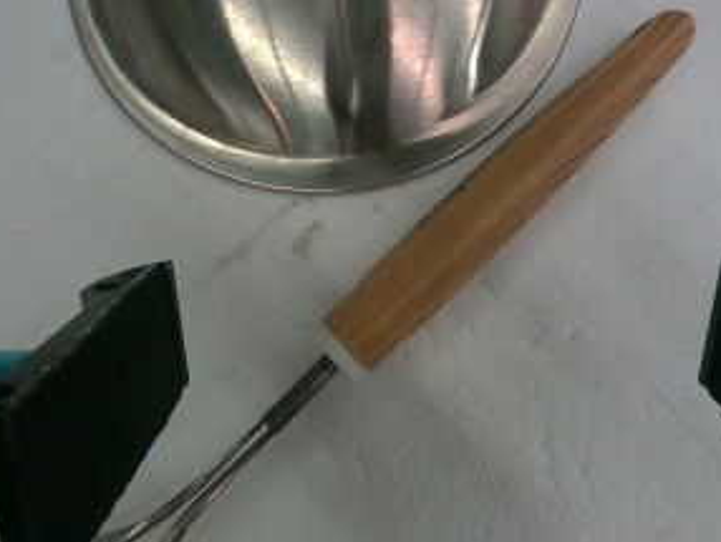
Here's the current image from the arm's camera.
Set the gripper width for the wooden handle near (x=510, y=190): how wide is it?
17 millimeters.
